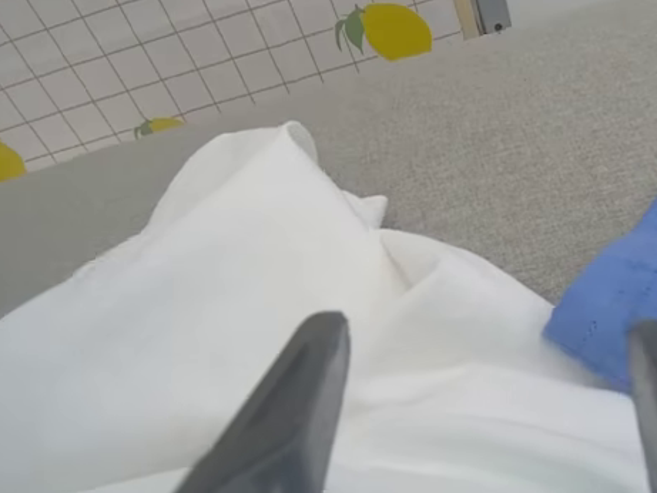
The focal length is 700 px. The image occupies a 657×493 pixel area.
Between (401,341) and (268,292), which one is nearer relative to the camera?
(401,341)

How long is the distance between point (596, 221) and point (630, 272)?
0.160 feet

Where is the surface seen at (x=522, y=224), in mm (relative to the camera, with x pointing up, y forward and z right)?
(8, 242, 69)

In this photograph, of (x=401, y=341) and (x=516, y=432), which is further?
(x=401, y=341)

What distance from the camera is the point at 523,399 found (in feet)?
0.539

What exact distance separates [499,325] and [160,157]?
28.1cm

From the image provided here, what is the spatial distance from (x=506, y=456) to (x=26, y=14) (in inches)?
37.15

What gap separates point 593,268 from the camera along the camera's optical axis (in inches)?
7.43

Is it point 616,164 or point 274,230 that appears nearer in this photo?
point 274,230

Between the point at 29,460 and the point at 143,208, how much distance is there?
0.174 m

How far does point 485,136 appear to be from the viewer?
302mm

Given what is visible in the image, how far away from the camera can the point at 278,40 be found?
3.065 feet

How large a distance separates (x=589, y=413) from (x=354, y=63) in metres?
0.829

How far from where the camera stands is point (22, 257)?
37.0 cm

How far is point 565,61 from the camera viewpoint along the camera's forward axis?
339 millimetres

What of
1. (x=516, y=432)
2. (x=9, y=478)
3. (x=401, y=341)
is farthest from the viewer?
(x=9, y=478)

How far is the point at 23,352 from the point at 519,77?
0.244m

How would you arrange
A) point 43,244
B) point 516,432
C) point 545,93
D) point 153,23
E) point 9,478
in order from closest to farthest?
point 516,432 → point 9,478 → point 545,93 → point 43,244 → point 153,23

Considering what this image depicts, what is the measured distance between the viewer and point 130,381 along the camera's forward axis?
20.8 cm

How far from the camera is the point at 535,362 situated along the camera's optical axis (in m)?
0.177

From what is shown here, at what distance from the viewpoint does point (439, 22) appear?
0.898 m

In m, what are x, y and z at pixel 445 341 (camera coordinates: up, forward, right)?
(-0.025, 0.182, 0.031)

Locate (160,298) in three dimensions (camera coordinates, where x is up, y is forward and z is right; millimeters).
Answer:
(-15, 212, -46)
